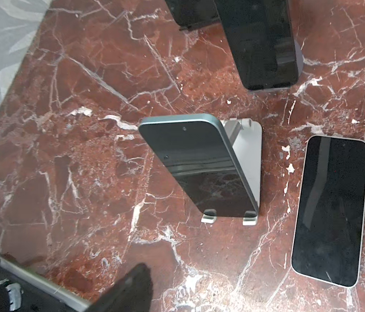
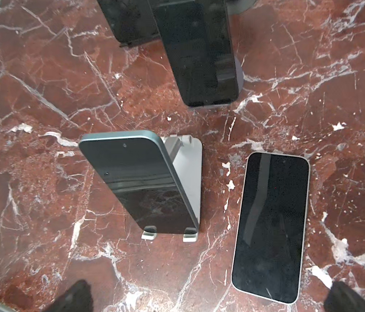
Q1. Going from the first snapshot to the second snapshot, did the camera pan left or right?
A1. Right

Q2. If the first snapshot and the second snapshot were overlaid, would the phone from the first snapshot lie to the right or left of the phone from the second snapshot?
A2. Right

